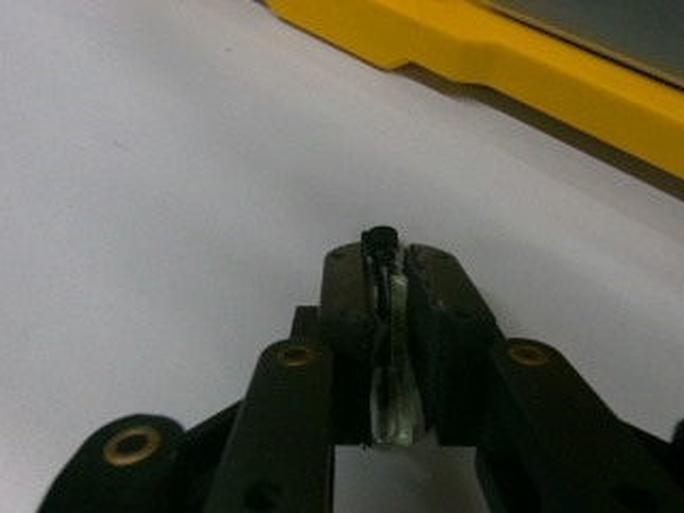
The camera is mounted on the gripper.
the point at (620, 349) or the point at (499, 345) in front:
the point at (499, 345)
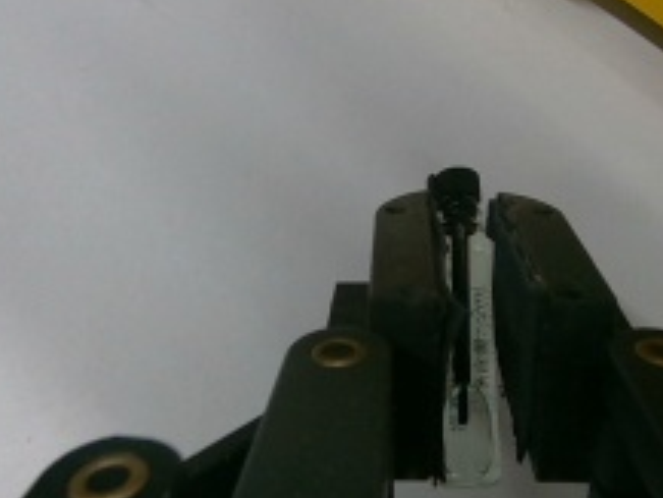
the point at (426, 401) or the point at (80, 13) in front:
the point at (426, 401)
